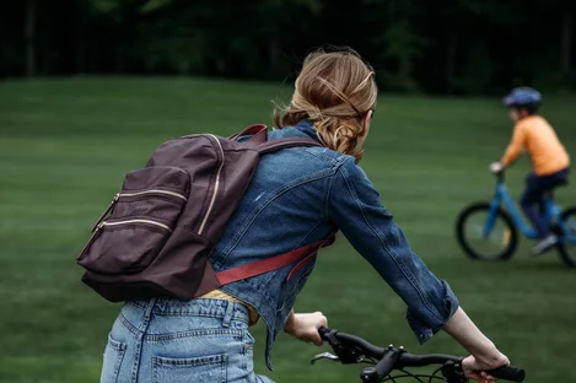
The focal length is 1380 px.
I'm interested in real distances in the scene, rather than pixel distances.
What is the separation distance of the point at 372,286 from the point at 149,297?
986 cm

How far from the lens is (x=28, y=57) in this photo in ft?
194

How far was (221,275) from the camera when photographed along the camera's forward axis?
304 cm

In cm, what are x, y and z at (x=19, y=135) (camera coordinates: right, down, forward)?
(-669, -139, 3410)

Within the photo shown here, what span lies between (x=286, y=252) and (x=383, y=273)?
23cm

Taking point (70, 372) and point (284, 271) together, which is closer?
point (284, 271)

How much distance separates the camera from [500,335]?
10.1 meters

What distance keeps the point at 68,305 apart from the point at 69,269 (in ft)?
7.58

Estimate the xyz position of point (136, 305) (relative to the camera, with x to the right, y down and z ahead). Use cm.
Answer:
(-34, 25, 306)

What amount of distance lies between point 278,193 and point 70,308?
8278mm

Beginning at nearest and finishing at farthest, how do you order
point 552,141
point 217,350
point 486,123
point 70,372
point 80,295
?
point 217,350 < point 70,372 < point 80,295 < point 552,141 < point 486,123

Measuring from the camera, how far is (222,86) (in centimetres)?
4503

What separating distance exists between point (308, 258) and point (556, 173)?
11549mm

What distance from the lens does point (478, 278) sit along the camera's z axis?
13471 millimetres

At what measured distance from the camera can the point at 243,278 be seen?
3048 millimetres

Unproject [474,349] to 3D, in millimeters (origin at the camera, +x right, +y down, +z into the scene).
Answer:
(434, 367, 3202)

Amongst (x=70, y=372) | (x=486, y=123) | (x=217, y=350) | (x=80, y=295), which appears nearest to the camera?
(x=217, y=350)

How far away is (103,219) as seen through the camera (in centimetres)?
315

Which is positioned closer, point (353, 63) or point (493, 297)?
point (353, 63)

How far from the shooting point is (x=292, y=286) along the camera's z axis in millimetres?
3177

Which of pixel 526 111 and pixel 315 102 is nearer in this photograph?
pixel 315 102

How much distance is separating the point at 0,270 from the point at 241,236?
421 inches

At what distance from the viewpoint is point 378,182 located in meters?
24.7
